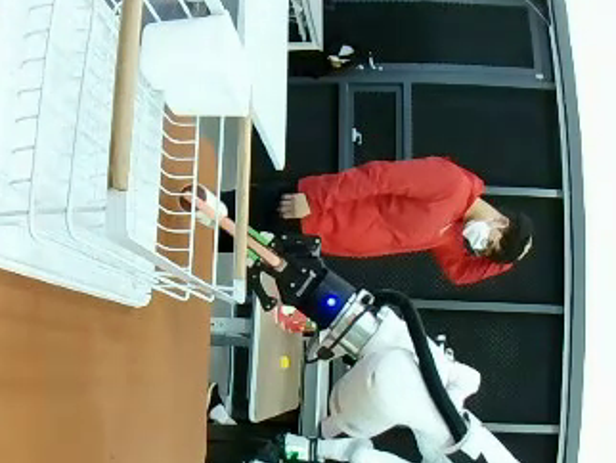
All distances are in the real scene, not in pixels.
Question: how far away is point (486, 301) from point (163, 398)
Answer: Around 2.37 m, point to point.

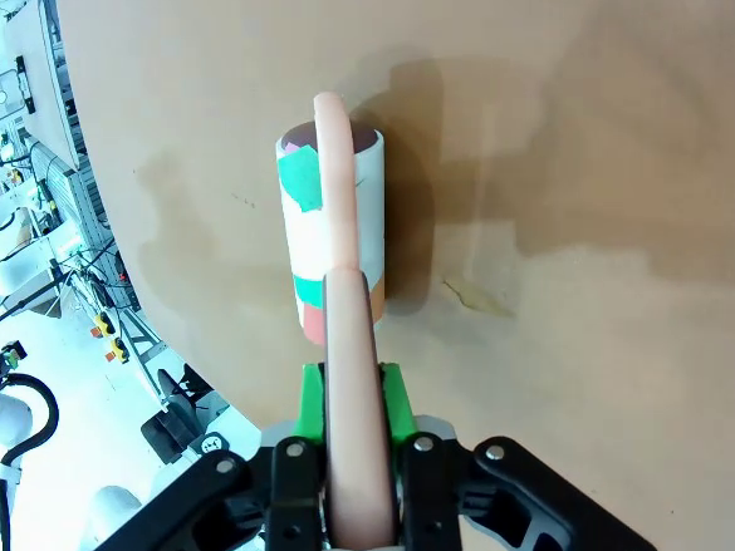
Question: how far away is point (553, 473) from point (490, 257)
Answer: Around 0.10 m, point to point.

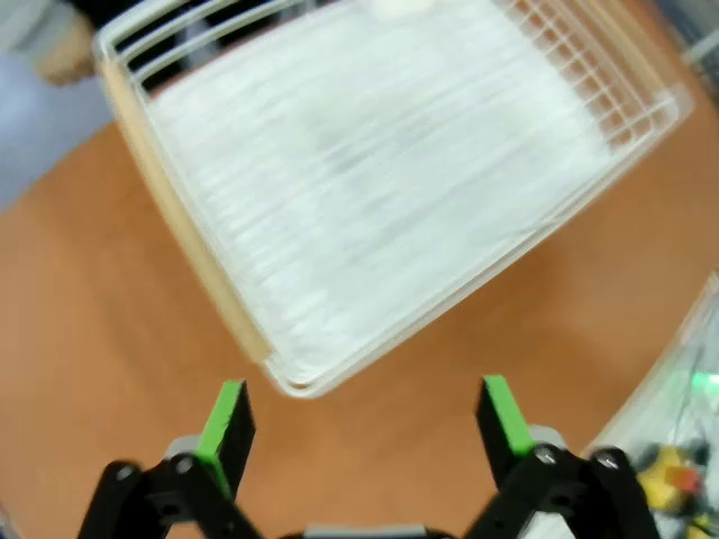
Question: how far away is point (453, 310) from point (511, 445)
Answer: Around 0.27 m, point to point.

